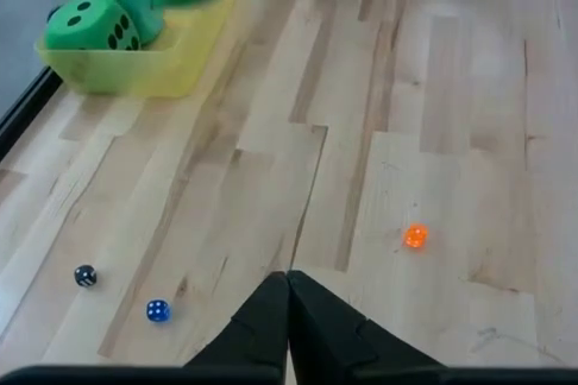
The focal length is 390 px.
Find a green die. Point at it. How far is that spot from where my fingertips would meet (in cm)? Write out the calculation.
Where the fingertips would meet: pixel (287, 284), depth ≈ 11.0 cm
Green die: pixel (90, 24), depth ≈ 41.4 cm
Ahead = object depth − fingertip depth = 41.4 − 11.0 = 30.4 cm
Right of the fingertips ≈ -18.4 cm
Down from the fingertips ≈ -22.9 cm
Distance = √(ahead² + right² + down²) = √(30.4² + (-18.4)² + (-22.9)²) = 42.3 cm
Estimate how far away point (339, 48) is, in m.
0.454
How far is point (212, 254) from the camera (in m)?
0.332
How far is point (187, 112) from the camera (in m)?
0.435
